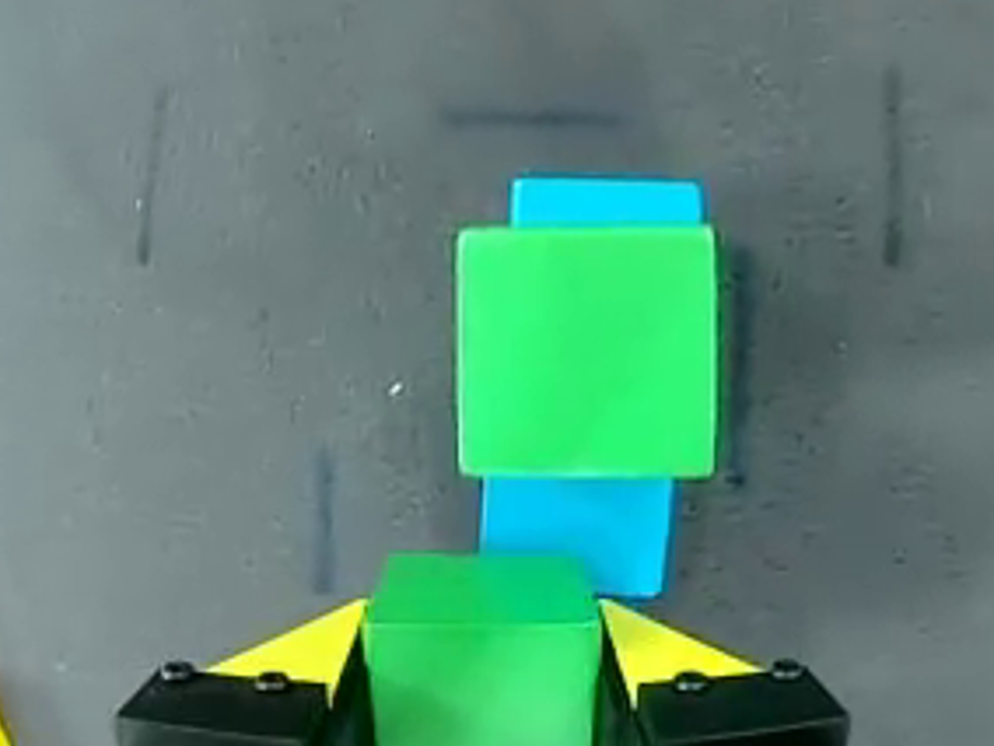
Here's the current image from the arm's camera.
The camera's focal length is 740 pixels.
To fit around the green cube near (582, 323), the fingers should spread 1 inch.
